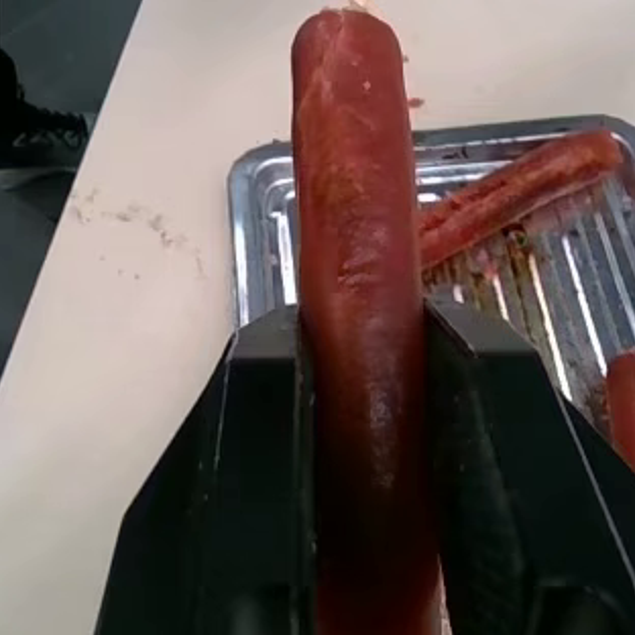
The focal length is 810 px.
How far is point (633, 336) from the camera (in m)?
0.225
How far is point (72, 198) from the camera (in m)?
0.249
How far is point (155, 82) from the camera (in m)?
0.278
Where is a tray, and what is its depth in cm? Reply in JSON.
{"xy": [603, 275], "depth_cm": 23.5}
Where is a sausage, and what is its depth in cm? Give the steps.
Location: (570, 163)
Endpoints: (501, 167), (525, 214)
Apparent span = √((525 − 501)² + (214 − 167)²) = 53 px
True span ≈ 1.5 cm
Depth = focal length × true span / apparent span = 810 × 1.5 / 53 = 22.9 cm
